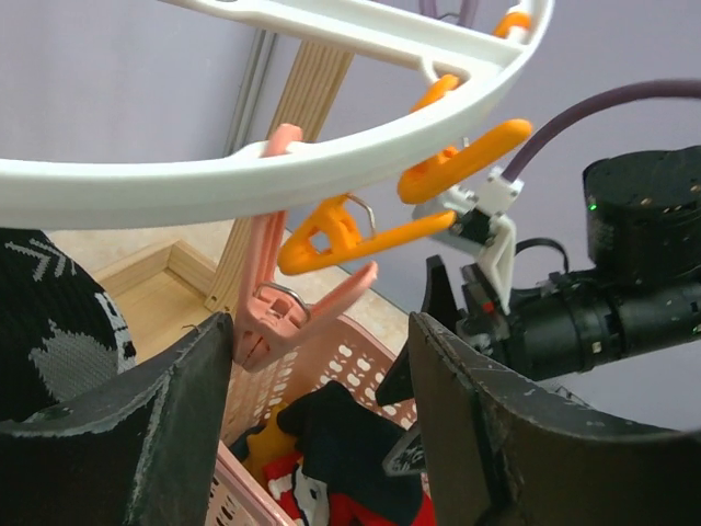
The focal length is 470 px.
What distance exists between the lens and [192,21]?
0.68 meters

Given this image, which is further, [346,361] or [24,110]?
[24,110]

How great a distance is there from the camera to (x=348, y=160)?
11.5 cm

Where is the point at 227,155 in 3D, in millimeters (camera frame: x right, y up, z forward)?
(-248, 216, 933)

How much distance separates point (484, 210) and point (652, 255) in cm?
8.7

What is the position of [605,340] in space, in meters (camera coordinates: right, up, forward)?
(0.143, -0.044, 0.276)

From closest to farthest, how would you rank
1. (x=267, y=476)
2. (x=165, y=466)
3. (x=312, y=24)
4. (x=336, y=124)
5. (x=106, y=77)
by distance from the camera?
(x=165, y=466) → (x=312, y=24) → (x=267, y=476) → (x=106, y=77) → (x=336, y=124)

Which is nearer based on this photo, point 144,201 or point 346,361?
point 144,201

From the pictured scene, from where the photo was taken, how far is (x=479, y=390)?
0.09 meters

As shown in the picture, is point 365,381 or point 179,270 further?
point 179,270

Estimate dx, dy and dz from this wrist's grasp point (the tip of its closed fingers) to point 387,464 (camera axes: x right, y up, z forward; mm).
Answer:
(33, -108, 153)

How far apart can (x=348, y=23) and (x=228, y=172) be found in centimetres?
7.2

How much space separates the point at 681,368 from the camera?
0.71 meters

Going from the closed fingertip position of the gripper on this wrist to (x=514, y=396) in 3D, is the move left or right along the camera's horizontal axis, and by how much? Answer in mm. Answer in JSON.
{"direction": "right", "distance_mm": 39}

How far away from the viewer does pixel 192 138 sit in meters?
0.82

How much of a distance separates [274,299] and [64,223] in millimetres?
55

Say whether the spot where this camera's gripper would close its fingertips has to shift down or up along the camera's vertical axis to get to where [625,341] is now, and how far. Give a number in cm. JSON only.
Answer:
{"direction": "down", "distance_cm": 2.4}

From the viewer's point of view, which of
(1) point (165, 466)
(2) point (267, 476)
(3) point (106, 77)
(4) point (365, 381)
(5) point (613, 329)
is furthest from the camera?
(3) point (106, 77)

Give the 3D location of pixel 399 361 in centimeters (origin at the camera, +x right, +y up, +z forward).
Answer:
(3.6, -7.4, 36.0)

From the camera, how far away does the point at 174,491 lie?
0.293 ft

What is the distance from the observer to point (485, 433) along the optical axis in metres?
0.08

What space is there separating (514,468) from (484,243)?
204 mm

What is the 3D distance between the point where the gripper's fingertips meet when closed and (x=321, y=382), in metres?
0.36

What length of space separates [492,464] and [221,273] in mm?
541

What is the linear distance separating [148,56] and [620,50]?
24.49 inches

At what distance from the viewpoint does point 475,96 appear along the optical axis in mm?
132

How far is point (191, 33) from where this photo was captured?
0.69m
